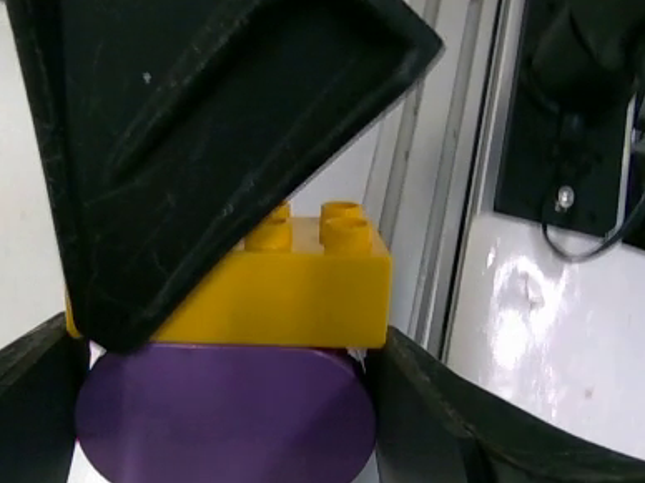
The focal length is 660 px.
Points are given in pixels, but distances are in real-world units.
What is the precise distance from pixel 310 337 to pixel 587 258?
31.2cm

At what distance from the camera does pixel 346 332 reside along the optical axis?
5.04 inches

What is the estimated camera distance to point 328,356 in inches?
5.05

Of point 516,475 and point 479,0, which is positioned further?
point 479,0

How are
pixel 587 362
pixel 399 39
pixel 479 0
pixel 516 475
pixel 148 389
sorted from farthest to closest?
pixel 479 0
pixel 587 362
pixel 148 389
pixel 399 39
pixel 516 475

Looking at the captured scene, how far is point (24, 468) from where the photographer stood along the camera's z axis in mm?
102

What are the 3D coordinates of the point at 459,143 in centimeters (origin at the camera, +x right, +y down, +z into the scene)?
(8.8, -6.4, 44.0)

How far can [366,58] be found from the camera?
0.324 feet

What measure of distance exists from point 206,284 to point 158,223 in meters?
0.019

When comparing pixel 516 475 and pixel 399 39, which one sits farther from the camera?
pixel 399 39

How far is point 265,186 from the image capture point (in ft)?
0.349

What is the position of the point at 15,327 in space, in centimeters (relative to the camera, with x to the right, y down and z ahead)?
(-17.5, 4.9, 35.4)

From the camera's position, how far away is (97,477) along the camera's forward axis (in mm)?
335

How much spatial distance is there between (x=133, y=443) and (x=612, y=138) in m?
0.375

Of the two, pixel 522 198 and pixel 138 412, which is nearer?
pixel 138 412

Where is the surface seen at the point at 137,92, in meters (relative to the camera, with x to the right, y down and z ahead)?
(-0.029, -0.023, 0.101)

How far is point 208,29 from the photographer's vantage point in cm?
9.7

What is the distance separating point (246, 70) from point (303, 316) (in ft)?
0.159

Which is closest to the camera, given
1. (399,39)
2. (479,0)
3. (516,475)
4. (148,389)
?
(516,475)

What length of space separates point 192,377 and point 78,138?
5.2 centimetres

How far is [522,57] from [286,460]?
1.201ft

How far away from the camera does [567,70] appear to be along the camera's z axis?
389 mm

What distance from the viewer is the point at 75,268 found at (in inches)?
4.37
